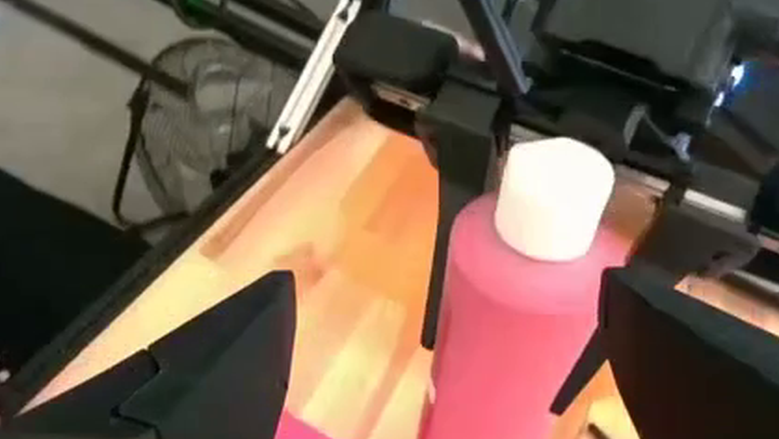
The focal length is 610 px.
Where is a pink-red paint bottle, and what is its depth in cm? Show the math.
Position in the image: (532, 248)
Edges: (442, 298), (576, 354)
Size in the image = sqrt((576 - 442)**2 + (354 - 298)**2) = 145 px
True size ~ 3.9 cm
Distance = focal length * true size / size in the image = 610 * 3.9 / 145 = 16.4 cm
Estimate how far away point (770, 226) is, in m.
0.173
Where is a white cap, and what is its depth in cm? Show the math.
Position in the image: (558, 175)
Edges: (538, 259), (568, 139)
Size in the image = sqrt((568 - 538)**2 + (259 - 139)**2) = 124 px
True size ~ 3.3 cm
Distance = focal length * true size / size in the image = 610 * 3.3 / 124 = 16.2 cm
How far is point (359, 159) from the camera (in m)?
0.560
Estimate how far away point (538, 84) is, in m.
0.204
